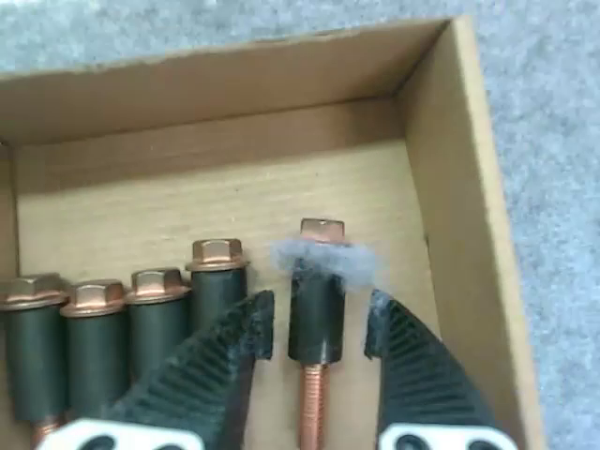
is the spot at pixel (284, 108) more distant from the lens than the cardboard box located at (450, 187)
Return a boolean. True
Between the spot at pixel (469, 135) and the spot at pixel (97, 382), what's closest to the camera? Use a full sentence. Looking at the spot at pixel (469, 135) and the spot at pixel (97, 382), the camera sits closer to the spot at pixel (469, 135).
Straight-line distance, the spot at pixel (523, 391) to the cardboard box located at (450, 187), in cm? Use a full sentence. The straight-line distance between the spot at pixel (523, 391) and the cardboard box located at (450, 187) is 5.7 cm.
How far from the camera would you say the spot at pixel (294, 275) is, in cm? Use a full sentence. The spot at pixel (294, 275) appears at a camera distance of 13.5 cm.
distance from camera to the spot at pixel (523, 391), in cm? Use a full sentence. The distance between the lens and the spot at pixel (523, 391) is 10.4 cm.
